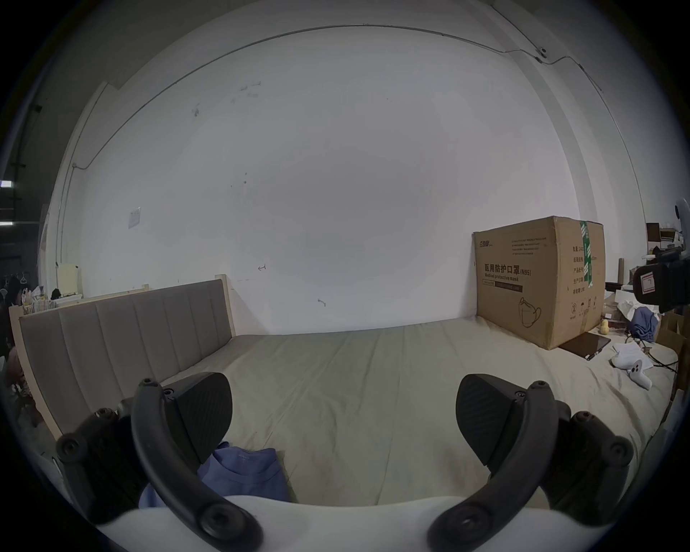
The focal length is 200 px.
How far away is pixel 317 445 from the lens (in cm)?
33.0

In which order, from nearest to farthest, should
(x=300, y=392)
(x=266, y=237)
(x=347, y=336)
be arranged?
(x=300, y=392), (x=347, y=336), (x=266, y=237)

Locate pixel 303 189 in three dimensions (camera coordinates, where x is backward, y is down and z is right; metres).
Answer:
(-1.073, -0.494, -0.237)

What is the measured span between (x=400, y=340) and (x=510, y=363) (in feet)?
1.600

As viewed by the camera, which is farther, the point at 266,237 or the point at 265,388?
the point at 266,237

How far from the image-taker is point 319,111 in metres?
1.026

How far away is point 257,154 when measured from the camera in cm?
106.1

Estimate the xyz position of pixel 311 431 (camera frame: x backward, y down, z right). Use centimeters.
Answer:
(-37.5, 35.1, -7.8)

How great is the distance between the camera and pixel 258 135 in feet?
3.441

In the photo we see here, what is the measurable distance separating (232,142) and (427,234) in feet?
4.588

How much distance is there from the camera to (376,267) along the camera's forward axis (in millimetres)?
1094

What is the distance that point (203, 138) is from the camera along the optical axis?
105.5 cm

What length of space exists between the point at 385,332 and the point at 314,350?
1.222 ft

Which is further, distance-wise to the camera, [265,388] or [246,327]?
[246,327]

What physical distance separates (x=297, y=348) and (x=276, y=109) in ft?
4.906

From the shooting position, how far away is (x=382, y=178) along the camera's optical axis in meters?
1.050

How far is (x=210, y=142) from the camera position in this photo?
105.7cm

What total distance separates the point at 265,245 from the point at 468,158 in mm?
1374

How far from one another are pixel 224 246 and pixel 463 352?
4.461 ft

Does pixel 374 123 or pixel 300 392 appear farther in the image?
pixel 374 123

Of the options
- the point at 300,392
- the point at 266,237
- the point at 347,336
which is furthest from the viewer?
the point at 266,237

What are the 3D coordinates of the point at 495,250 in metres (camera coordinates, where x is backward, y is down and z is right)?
(-0.861, -0.137, 0.766)

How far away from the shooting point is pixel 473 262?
1067 millimetres
